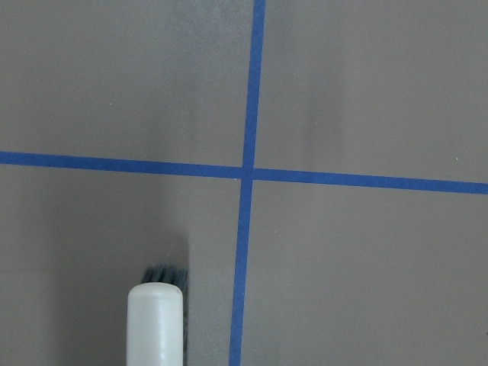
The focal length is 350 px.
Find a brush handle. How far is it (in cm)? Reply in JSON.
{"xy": [155, 304], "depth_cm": 24.0}
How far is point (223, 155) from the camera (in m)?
0.296
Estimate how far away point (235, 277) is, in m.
0.300
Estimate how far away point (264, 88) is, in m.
0.297
